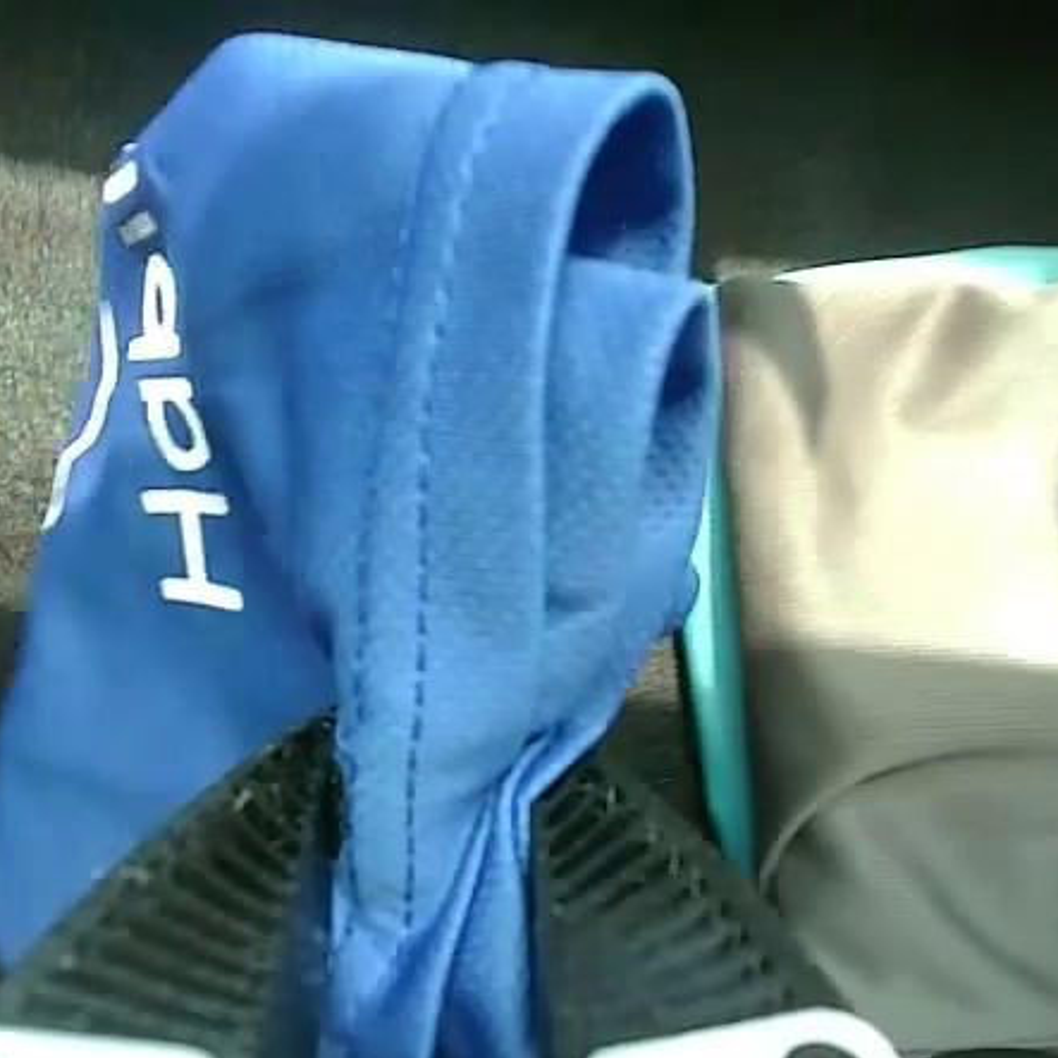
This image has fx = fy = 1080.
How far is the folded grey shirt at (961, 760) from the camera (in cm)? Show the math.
Physical span ≈ 15.8 cm
Edge pixels: (961, 251), (961, 1049)
Span in pixels = 1049 − 251 = 798 px
Distance = focal length × physical span ÷ span in pixels = 1080 × 15.8 ÷ 798 = 21.4 cm
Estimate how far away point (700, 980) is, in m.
0.087
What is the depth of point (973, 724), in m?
0.197
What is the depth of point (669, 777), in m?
0.243
